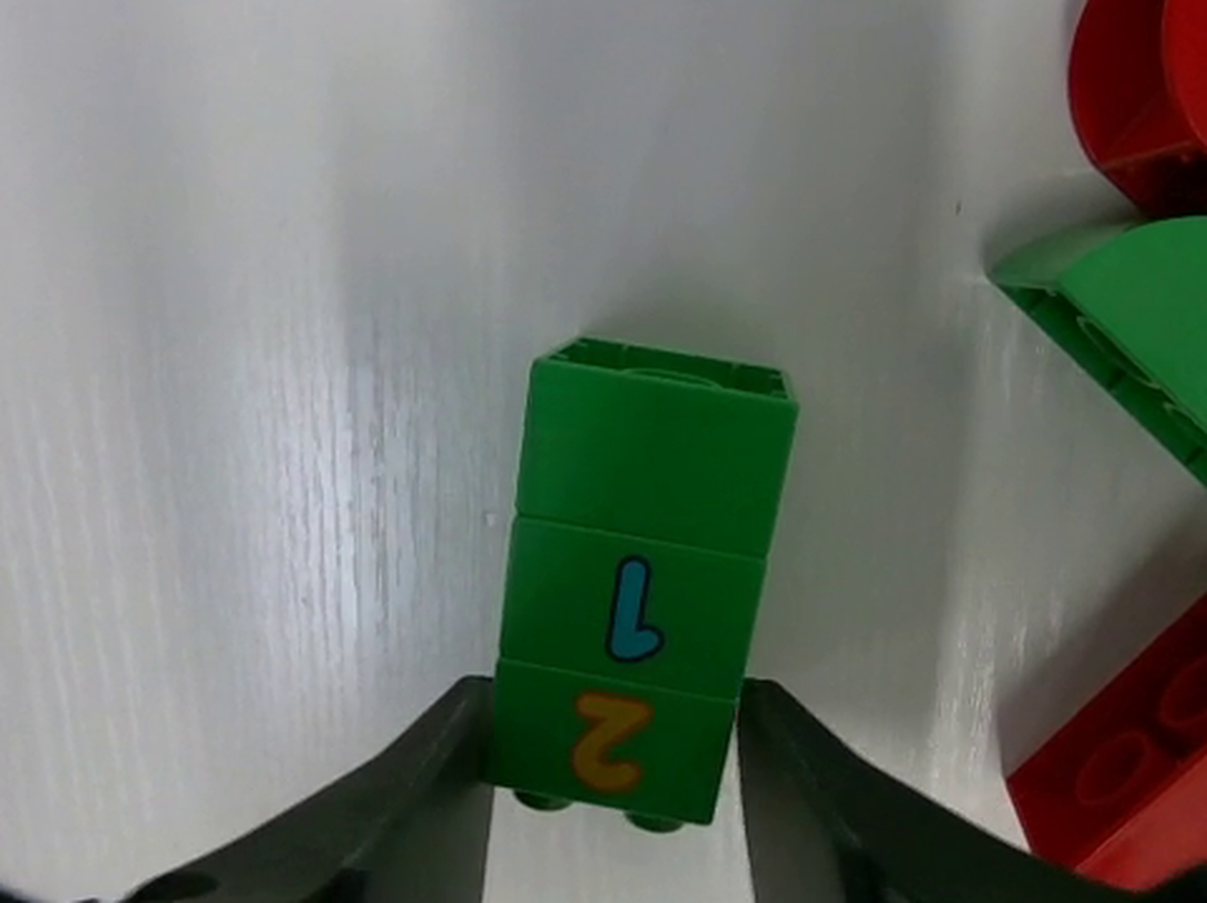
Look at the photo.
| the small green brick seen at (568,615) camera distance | 125 mm |
